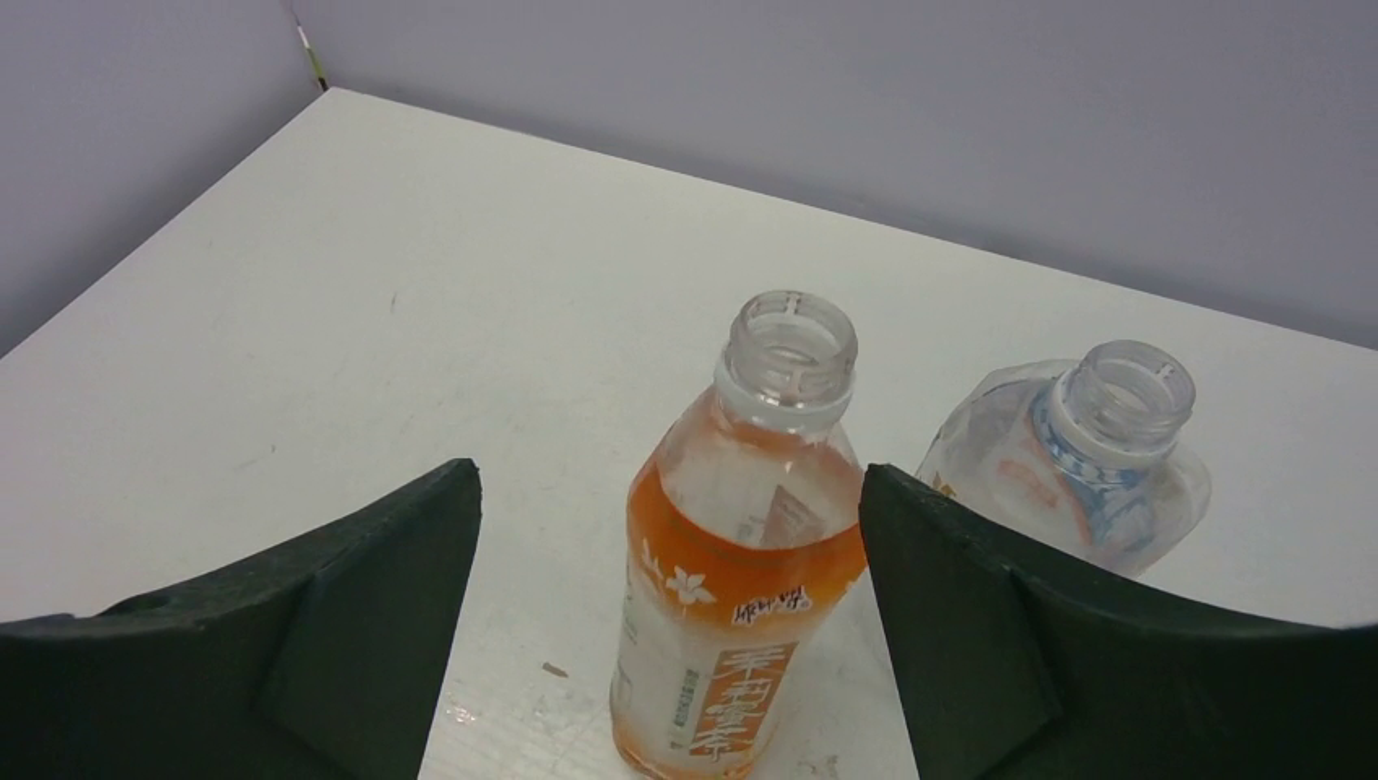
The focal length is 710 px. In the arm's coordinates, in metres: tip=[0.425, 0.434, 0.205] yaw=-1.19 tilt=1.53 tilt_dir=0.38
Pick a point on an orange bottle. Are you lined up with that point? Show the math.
Orange bottle: at (740, 569)
Where the gripper would land, going straight down: (671, 538)
Error right in the image ≈ 0.016 m
Error up in the image ≈ -0.008 m
Image right, in the arm's axes = (cos(yaw), sin(yaw)) = (cos(-1.19), sin(-1.19)) = (0.372, -0.928)
Image up, in the arm's axes = (-sin(yaw), cos(yaw)) = (0.928, 0.372)
Move = error right · image right + error up · image up = 0.016 · (0.372, -0.928) + (-0.008) · (0.928, 0.372) = (-0.001, -0.018) m
Goal = tip + move = (0.425, 0.434) + (-0.001, -0.018) = (0.424, 0.416) m
Distance to move = √((-0.001)² + (-0.018)²) = 0.018 m
Lined up (within 0.02 m)? 0.018 < 0.02, so yes
